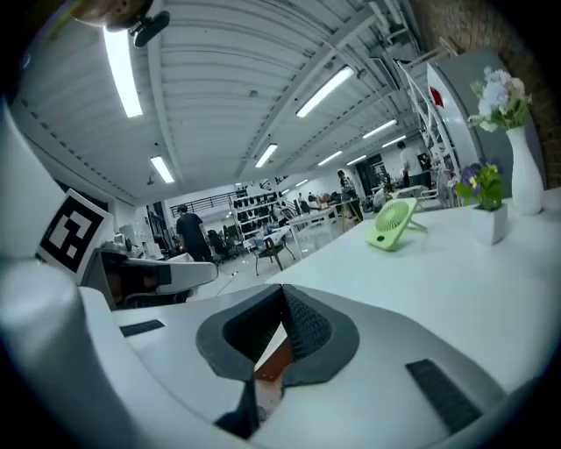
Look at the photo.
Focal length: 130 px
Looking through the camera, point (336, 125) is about 3.00 m away.
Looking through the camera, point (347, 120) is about 2.71 m away.
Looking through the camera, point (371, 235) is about 0.36 m away.
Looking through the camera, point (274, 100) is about 1.91 m away.
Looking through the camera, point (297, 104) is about 2.13 m away.
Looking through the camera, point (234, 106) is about 1.78 m away.
